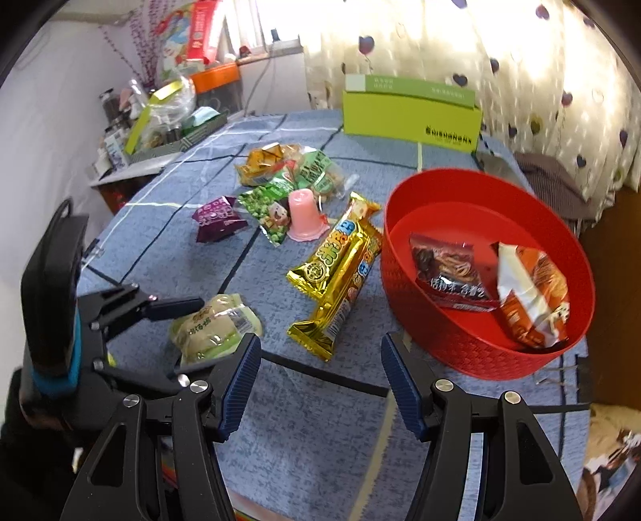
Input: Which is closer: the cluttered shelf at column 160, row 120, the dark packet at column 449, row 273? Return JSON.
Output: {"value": "dark packet"}
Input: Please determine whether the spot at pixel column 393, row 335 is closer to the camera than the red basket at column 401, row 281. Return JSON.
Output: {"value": true}
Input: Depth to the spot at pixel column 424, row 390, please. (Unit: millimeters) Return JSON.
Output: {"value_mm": 71}
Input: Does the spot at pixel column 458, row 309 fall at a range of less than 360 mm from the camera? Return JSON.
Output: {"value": true}
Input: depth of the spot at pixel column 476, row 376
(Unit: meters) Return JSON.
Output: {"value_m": 0.137}
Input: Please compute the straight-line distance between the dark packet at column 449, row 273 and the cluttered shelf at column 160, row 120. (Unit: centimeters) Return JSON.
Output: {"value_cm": 76.7}
